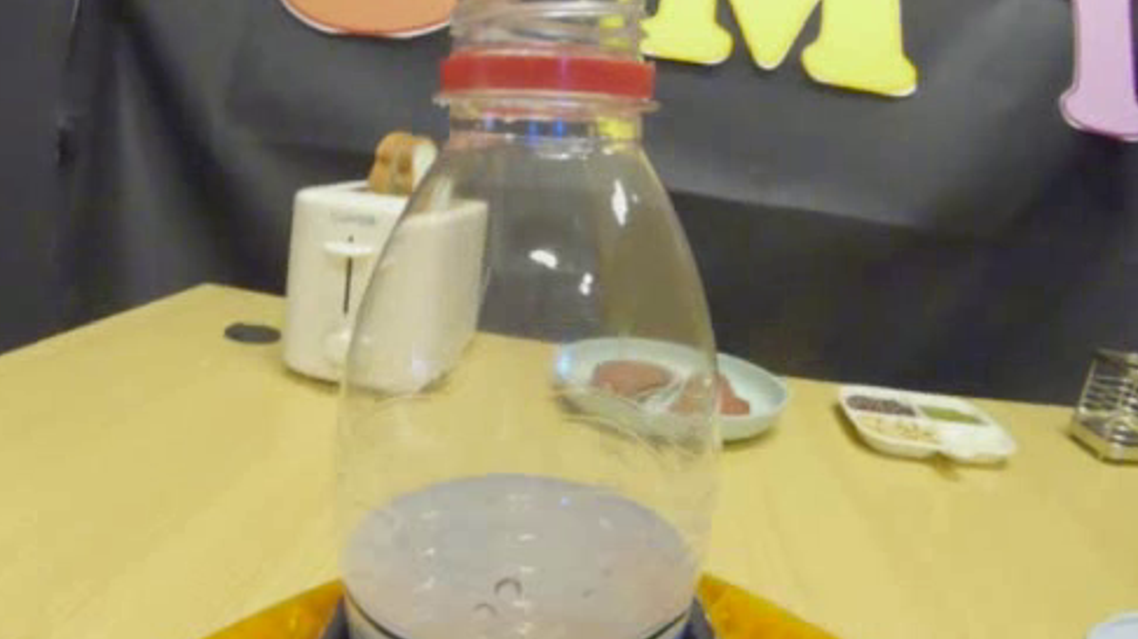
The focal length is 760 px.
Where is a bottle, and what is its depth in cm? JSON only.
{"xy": [523, 509], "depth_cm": 9.9}
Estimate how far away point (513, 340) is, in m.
0.10
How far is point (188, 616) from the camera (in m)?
0.29
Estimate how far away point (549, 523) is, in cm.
9.9
